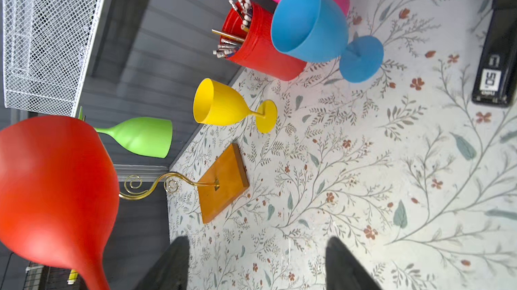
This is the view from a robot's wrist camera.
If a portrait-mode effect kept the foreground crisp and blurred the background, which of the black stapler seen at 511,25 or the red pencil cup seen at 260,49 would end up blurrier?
The red pencil cup
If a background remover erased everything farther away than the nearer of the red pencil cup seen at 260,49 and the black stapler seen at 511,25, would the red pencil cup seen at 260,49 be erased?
Yes
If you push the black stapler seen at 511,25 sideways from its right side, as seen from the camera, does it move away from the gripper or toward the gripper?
Toward the gripper
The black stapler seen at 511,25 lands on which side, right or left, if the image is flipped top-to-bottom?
Right
